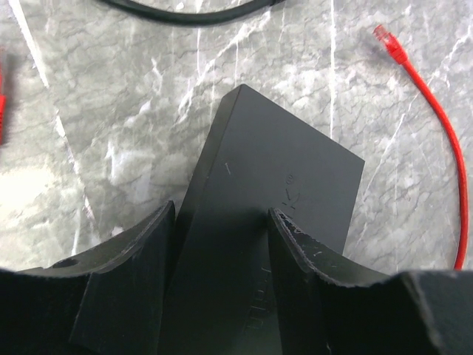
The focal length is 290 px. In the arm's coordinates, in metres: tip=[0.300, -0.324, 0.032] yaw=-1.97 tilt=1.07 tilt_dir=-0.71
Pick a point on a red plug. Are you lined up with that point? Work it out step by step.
Red plug: at (393, 46)
Going straight down, the gripper lands at: (224, 213)
Gap right in the image: about 0.159 m
Gap up in the image: about 0.142 m
Image right, in the arm's axes = (cos(yaw), sin(yaw)) = (cos(-1.97), sin(-1.97)) = (-0.389, -0.921)
Image up, in the arm's axes = (-sin(yaw), cos(yaw)) = (0.921, -0.389)
Move = gap right * image right + gap up * image up = 0.159 * (-0.389, -0.921) + 0.142 * (0.921, -0.389) = (0.069, -0.202) m
New position = tip + move = (0.300, -0.324) + (0.069, -0.202) = (0.369, -0.526) m
Distance to move = sqrt(0.069^2 + (-0.202)^2) = 0.213 m
Lined up (within 0.02 m)? 0.213 >= 0.02, so no
